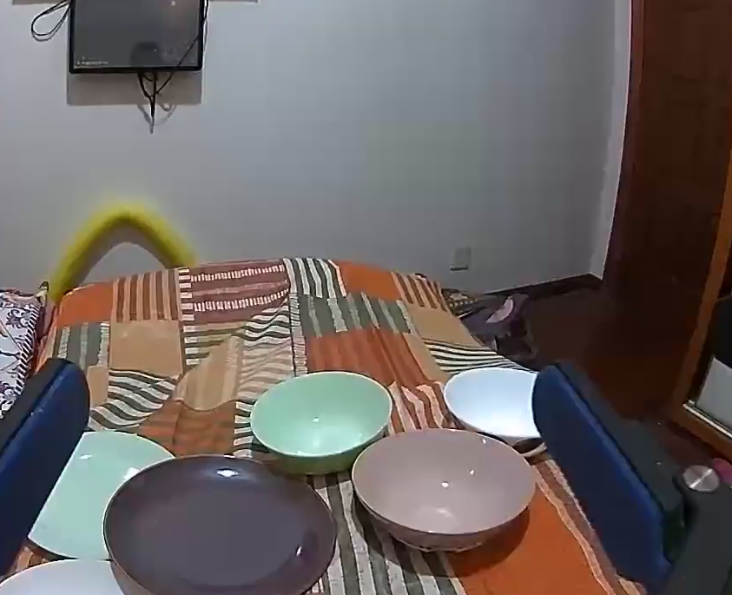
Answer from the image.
Prompt: Give a pixel on a white bowl, and its distance along the optical axis in cm. Answer in JSON.
Response: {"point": [488, 403], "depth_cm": 59.9}

Prompt: How far away from the viewer does the green bowl sit, in cm? Answer in JSON.
Response: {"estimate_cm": 57.2}

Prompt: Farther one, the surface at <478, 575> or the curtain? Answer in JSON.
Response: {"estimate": null}

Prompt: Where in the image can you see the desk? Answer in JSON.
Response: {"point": null}

Prompt: Point to a mint plate, then give the depth in cm. Answer in JSON.
Response: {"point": [89, 487], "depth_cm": 46.0}

